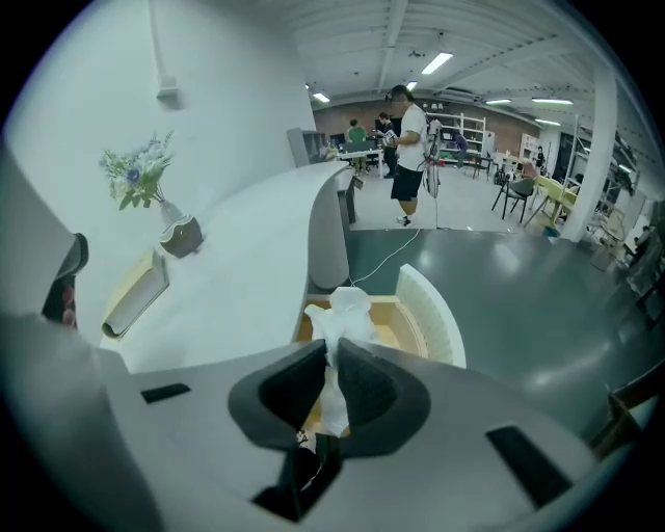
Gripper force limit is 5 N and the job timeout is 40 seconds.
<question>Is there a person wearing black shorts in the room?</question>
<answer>Yes, a person in a white top and black shorts is standing in the room.</answer>
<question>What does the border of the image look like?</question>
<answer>The corners are black and the view is curved, as with a fisheye lens.</answer>
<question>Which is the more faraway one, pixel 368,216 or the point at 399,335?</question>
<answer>Out of pixel 368,216 and the point at 399,335, the one further from the camera is pixel 368,216.</answer>
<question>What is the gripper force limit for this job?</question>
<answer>5 N</answer>
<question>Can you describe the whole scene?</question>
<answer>A gripper with dark jaws holds a crumpled white item above a light-coloured bin or container beside a curved white counter. A vase of flowers stands on the counter to the left. Behind it is a large room with several people, chairs, tables and ceiling lights.</answer>
